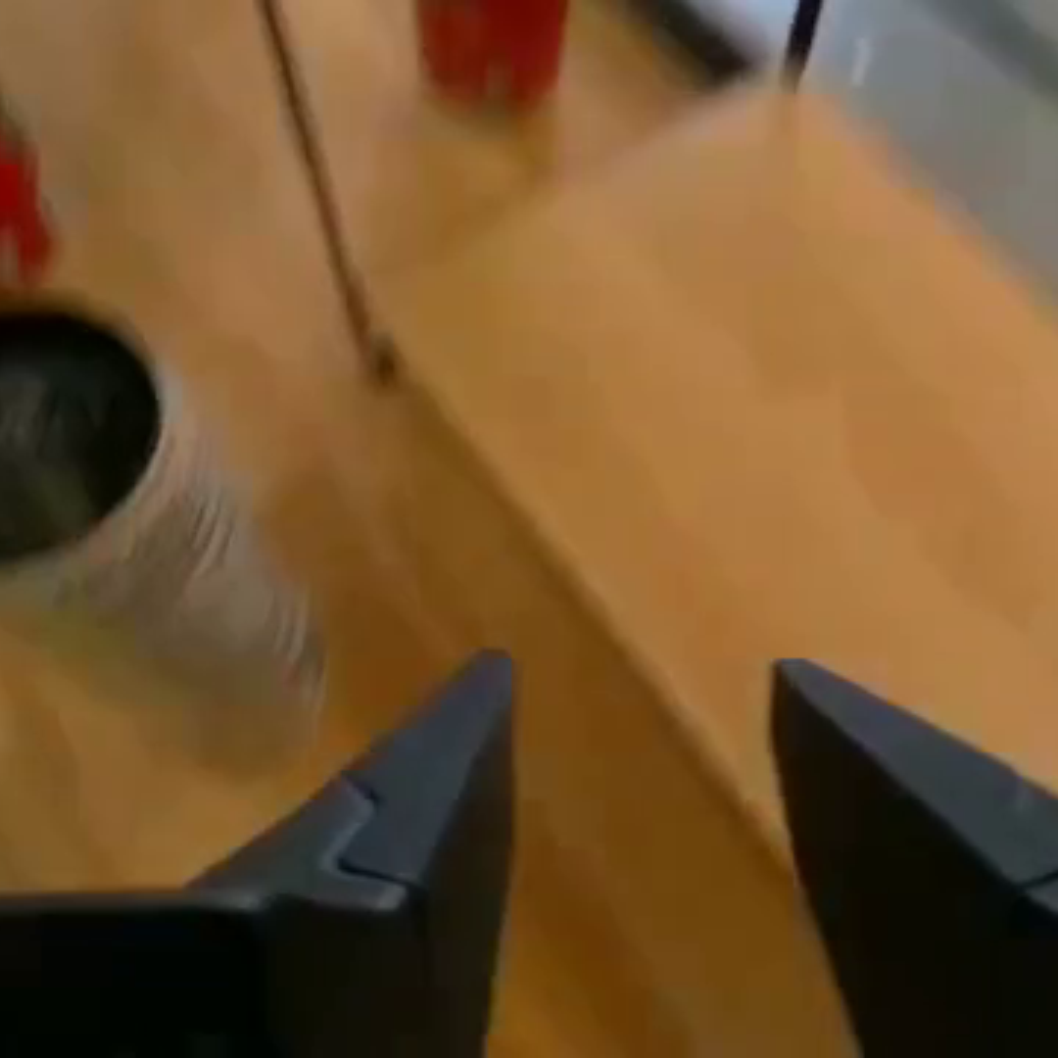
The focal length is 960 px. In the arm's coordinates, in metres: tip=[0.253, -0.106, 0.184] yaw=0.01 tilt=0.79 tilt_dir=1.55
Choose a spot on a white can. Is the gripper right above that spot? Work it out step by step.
White can: at (30, 483)
Spot straight below the gripper: (587, 867)
Offset right in the picture ≈ -0.104 m
Offset up in the picture ≈ 0.046 m
Picture right, in the arm's axes = (cos(yaw), sin(yaw)) = (cos(0.01), sin(0.01)) = (1.000, 0.010)
Picture up, in the arm's axes = (-sin(yaw), cos(yaw)) = (-0.010, 1.000)
Move = offset right × picture right + offset up × picture up = -0.104 × (1.000, 0.010) + 0.046 × (-0.010, 1.000) = (-0.104, 0.045) m
Goal = tip + move = (0.253, -0.106) + (-0.104, 0.045) = (0.149, -0.061) m
Distance to move = √((-0.104)² + 0.045²) = 0.113 m
Lined up (within 0.02 m)? 0.113 ≥ 0.02, so no
